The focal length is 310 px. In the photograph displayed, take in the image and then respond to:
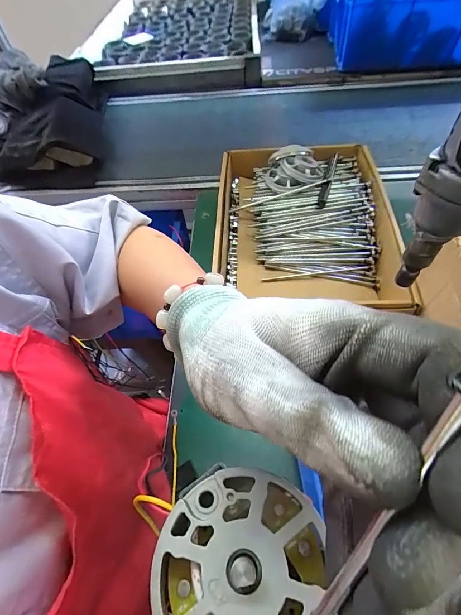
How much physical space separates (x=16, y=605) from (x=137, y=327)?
597 millimetres

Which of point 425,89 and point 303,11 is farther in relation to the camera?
point 303,11

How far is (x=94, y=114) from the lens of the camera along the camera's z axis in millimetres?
837

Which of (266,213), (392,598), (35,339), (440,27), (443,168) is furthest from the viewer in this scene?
(440,27)

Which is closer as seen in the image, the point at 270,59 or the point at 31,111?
the point at 31,111

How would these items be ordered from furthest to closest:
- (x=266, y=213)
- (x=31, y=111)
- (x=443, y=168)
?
(x=31, y=111), (x=266, y=213), (x=443, y=168)

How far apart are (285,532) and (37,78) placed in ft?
3.476

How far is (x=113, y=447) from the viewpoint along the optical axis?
246mm

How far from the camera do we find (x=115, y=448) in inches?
9.83

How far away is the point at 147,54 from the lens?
119.0cm

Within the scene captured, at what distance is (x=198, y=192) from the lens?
697 millimetres

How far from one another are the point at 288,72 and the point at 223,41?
0.439 meters

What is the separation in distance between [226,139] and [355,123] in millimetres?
369

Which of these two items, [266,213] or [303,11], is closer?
[266,213]

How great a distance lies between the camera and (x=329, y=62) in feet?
3.295

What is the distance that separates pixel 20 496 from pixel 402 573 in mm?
194

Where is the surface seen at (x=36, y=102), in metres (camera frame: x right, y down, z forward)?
(-0.483, -0.510, 0.781)

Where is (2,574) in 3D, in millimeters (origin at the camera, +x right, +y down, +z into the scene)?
(-119, 139, 163)

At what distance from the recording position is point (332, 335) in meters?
0.103

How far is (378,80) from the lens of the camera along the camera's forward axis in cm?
96.9

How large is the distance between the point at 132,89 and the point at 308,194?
0.875 metres

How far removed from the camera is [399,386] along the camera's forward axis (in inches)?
3.66

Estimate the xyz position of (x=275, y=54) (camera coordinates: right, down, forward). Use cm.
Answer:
(14.7, -82.8, 102.8)
